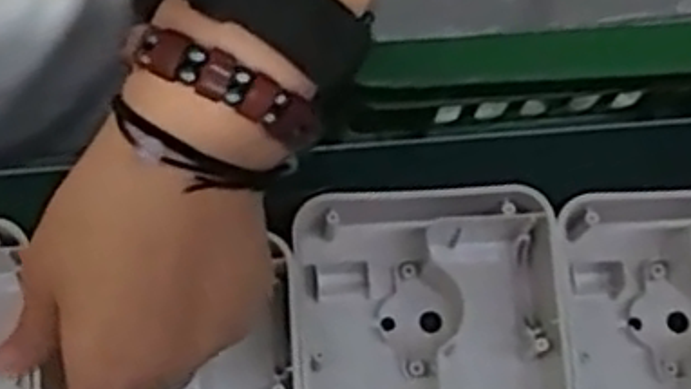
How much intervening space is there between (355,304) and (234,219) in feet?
0.37

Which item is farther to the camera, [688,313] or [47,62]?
[688,313]

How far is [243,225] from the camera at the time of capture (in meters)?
0.34

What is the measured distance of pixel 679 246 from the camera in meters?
0.44

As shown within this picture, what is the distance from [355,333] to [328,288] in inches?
0.87

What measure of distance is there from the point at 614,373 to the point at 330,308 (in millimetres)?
115

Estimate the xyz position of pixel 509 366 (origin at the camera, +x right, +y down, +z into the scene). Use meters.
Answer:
(0.065, 0.068, 0.430)

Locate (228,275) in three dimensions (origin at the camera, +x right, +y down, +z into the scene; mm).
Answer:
(-37, 25, 335)

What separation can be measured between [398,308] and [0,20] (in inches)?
7.39

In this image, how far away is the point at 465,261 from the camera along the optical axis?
1.452ft

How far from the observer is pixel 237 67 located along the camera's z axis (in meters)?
0.30

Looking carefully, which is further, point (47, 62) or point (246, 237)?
point (47, 62)

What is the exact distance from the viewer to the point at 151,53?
29.9cm

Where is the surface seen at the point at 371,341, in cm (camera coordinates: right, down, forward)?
(1.0, 5.8, 42.9)

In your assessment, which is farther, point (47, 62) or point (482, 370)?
point (482, 370)

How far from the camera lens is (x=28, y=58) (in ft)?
1.24

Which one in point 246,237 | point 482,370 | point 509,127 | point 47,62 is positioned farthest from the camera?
point 509,127

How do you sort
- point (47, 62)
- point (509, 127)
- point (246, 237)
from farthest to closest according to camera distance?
point (509, 127)
point (47, 62)
point (246, 237)

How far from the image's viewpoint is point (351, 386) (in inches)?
16.66

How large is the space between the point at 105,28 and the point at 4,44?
0.04m

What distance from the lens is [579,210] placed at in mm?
418

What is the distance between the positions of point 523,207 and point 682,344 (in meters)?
0.09

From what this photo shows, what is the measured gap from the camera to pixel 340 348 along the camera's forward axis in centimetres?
42.7
